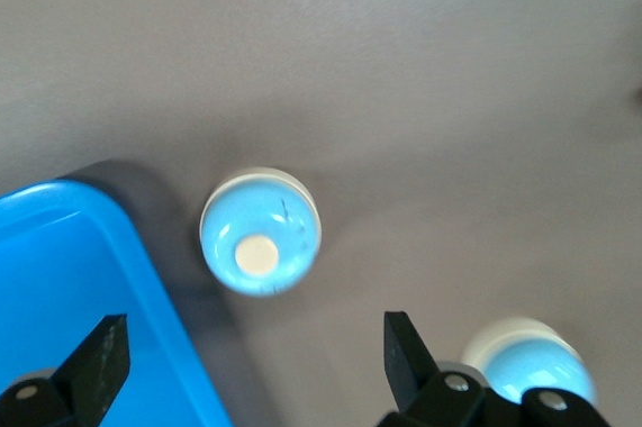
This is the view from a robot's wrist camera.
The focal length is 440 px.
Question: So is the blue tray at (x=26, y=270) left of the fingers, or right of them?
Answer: left

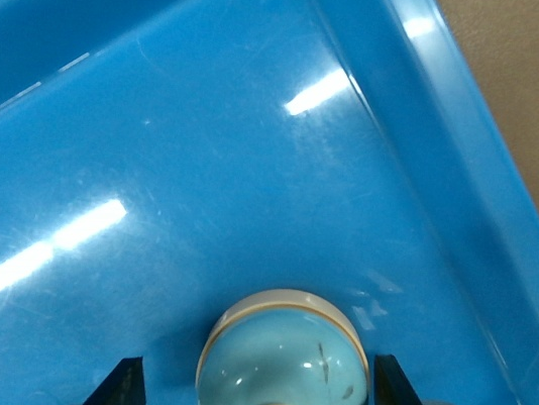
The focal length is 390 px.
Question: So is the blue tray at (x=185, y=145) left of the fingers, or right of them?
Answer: left

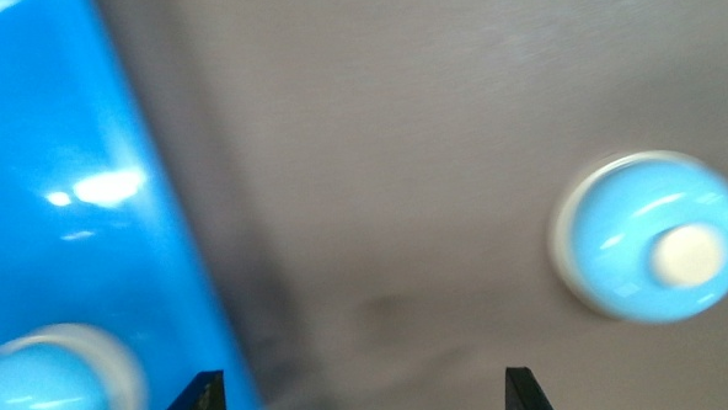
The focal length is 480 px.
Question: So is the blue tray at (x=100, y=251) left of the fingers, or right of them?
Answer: left

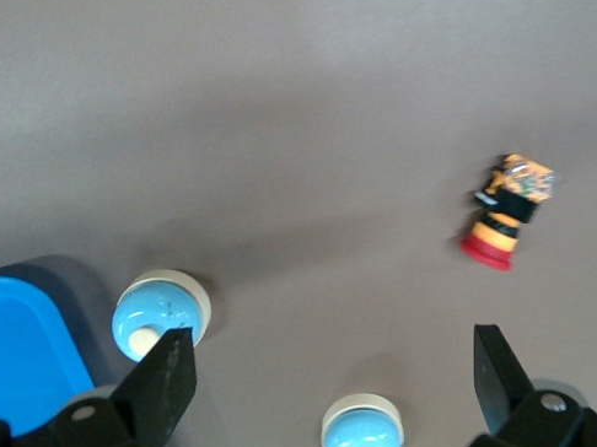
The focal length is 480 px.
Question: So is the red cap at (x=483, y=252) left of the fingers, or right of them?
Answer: right

